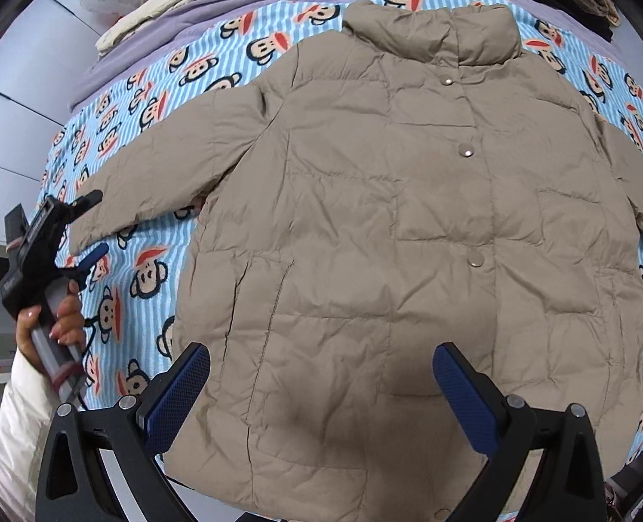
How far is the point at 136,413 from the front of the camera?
0.194ft

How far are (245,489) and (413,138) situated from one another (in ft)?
1.187

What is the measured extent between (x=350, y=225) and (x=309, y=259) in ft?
0.154

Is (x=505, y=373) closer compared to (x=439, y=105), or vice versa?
(x=505, y=373)

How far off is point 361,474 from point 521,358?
0.156 m

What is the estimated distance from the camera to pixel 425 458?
0.149 meters

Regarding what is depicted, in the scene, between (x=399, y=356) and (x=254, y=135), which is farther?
(x=254, y=135)

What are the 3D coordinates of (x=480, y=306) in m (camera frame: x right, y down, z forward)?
(0.121, 0.034, 0.174)

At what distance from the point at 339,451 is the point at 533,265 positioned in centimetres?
22.4

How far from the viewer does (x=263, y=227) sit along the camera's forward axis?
0.247m

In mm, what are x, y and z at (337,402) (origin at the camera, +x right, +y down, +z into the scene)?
(13, 111, 186)

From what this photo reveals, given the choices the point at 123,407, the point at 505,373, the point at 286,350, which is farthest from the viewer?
the point at 286,350

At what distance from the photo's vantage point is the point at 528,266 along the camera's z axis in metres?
0.175

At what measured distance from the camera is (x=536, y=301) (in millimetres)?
162

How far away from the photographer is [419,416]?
6.48 inches

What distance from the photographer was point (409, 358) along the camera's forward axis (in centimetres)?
18.1

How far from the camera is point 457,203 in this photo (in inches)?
8.07

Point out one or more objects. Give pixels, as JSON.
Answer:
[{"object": "monkey-print blanket", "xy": [125, 119]}]
